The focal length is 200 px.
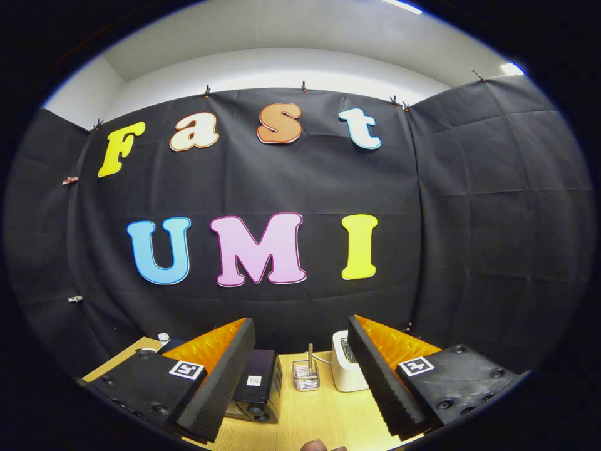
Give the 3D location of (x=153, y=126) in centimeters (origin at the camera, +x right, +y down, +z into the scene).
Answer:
(-76.8, -60.2, 73.6)

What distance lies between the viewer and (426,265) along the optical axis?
884 millimetres

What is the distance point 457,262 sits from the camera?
70.5cm

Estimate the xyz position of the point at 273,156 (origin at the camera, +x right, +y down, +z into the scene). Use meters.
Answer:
(-0.116, -0.337, 0.829)

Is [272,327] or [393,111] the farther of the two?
[393,111]

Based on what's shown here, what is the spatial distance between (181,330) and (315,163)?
42.10 inches

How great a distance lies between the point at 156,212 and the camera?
734 millimetres

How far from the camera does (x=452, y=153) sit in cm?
70.1

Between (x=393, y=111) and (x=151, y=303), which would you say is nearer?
(x=151, y=303)

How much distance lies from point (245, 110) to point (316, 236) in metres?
0.761

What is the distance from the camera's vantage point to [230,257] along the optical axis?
0.772m

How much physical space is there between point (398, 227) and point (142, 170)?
126.4cm

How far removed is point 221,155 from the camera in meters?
0.792

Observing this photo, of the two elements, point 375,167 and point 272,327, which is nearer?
point 272,327

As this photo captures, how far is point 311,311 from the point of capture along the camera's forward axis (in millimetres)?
800

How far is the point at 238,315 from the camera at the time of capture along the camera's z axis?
2.484 feet

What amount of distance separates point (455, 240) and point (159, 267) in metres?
1.313
